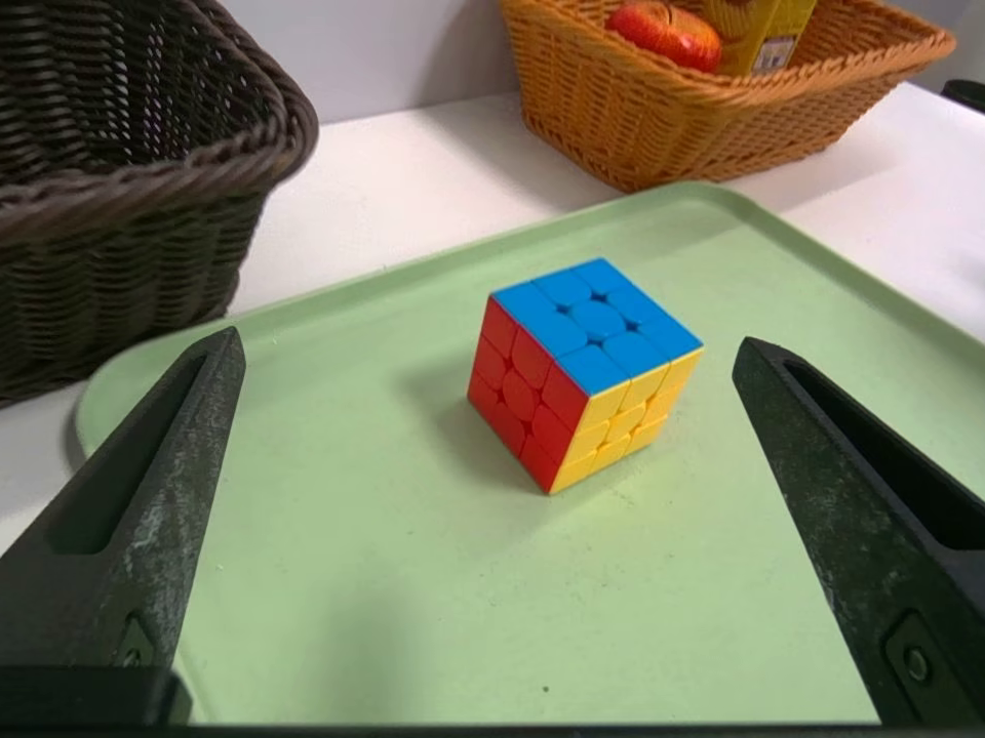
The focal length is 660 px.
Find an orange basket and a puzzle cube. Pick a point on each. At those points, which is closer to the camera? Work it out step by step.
Orange basket: pixel (654, 121), depth ≈ 35.5 cm
Puzzle cube: pixel (585, 357), depth ≈ 21.5 cm
Depths: 21.5 < 35.5
Closer to the camera: puzzle cube
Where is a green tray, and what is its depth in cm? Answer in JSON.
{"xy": [421, 596], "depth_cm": 20.9}
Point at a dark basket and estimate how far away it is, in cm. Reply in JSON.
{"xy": [42, 147], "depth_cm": 32.2}
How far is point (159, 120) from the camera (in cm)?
30.6
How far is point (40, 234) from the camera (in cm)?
16.8
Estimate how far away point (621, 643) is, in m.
0.206
